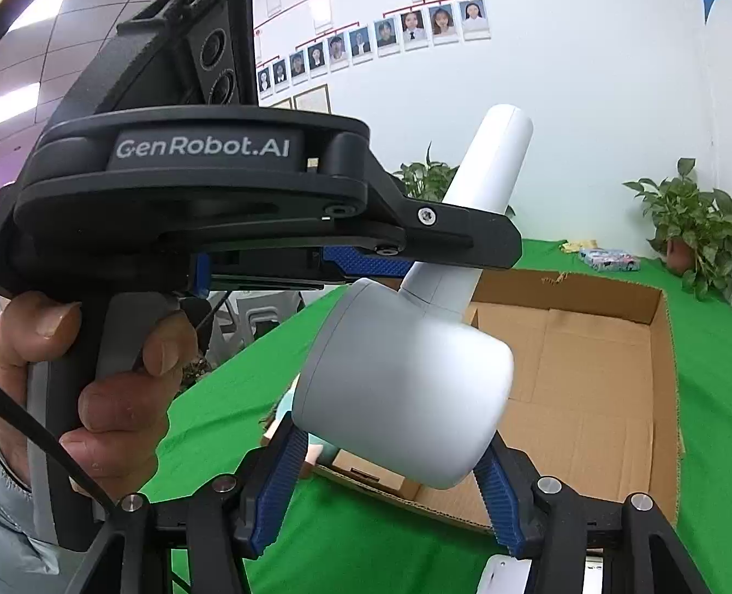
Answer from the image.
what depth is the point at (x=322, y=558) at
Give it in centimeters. 24.6 centimeters
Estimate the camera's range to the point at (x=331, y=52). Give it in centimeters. 122.5 centimeters
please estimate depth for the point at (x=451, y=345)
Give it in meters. 0.100 meters
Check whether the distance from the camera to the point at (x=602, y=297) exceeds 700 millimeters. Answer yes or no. No
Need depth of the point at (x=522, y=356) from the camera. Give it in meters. 0.392 meters
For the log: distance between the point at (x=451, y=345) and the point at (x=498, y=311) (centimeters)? 41.3 centimeters
